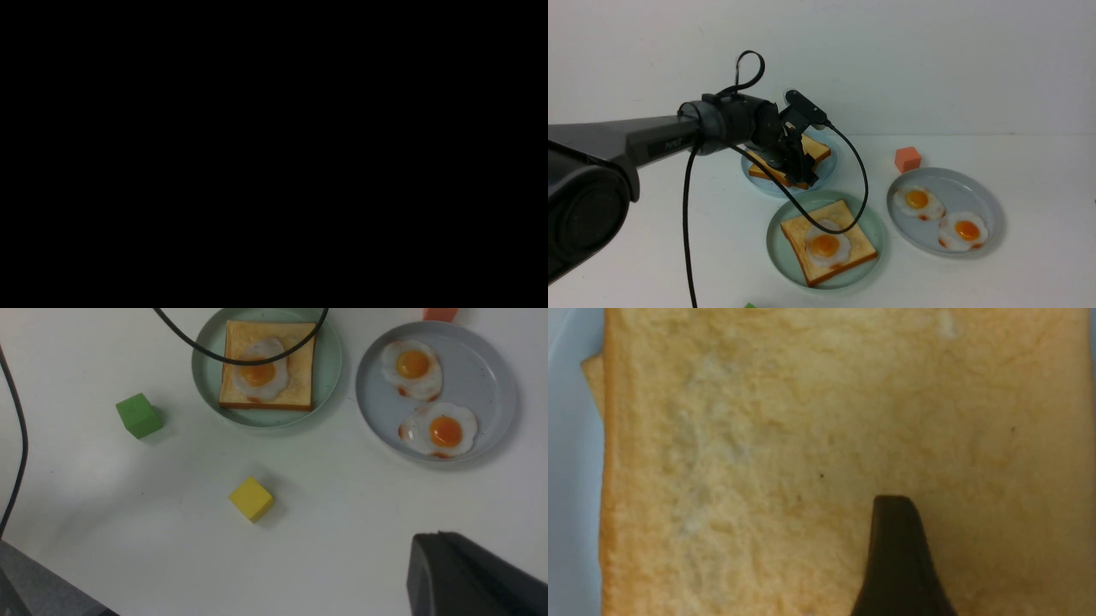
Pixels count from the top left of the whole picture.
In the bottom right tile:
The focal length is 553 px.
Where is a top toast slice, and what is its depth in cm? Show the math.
Location: (832, 388)
Opposite edges: (605, 405), (1093, 403)
Span in pixels = √((1093 − 605)² + (405 − 403)²) = 488 px
True span ≈ 11.3 cm
Distance = focal length × true span / span in pixels = 553 × 11.3 / 488 = 12.8 cm
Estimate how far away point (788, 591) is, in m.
0.124
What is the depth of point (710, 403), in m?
0.134
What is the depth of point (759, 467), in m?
0.129
